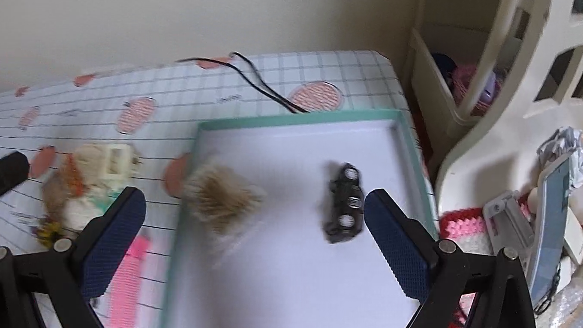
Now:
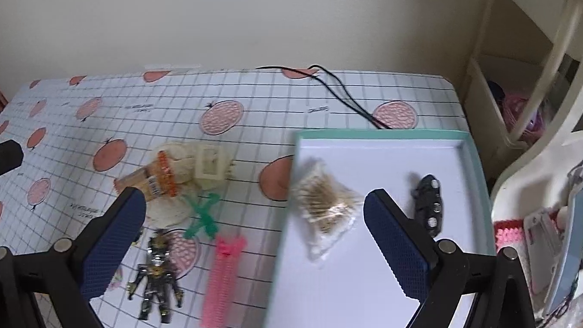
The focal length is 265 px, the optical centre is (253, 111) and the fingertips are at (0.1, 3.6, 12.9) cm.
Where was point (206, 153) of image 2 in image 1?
[113, 153]
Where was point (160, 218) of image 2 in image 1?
[73, 219]
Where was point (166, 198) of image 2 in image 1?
[78, 200]
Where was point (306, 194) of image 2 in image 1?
[197, 190]
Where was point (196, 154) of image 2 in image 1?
[105, 154]
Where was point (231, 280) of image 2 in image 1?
[135, 281]
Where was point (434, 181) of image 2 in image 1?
[350, 171]
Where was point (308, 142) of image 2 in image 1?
[209, 134]
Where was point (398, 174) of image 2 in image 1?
[313, 164]
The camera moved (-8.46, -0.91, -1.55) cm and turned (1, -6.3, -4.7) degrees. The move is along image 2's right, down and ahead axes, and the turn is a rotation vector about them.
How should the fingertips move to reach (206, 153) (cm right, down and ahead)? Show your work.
Same point in image 1: (113, 153)
Lens distortion: too large to triangulate
Depth ≈ 31.6 cm
Right of the camera = (x − centre x) × depth / focal length = (206 − 253) × 31.6 / 265 = -5.6 cm
Down from the camera = (y − centre y) × depth / focal length = (153 − 111) × 31.6 / 265 = 5.0 cm
From the fingertips = (right, down, depth) − fingertips = (-5.6, 5.0, 31.6) − (0.1, 3.6, 12.9) = (-5.7, 1.4, 18.7) cm
If I closed now, would that point be between the fingertips? no
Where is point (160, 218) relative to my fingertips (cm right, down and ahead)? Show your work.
Same point in image 1: (73, 219)
Lens distortion: too large to triangulate
Depth ≈ 28.0 cm
Right of the camera ≈ -11.0 cm
Down from the camera ≈ 12.5 cm
From the fingertips = (right, down, depth) − fingertips = (-11.0, 12.5, 28.0) − (0.1, 3.6, 12.9) = (-11.1, 8.9, 15.1) cm
If I closed now, would that point be between the fingertips? no
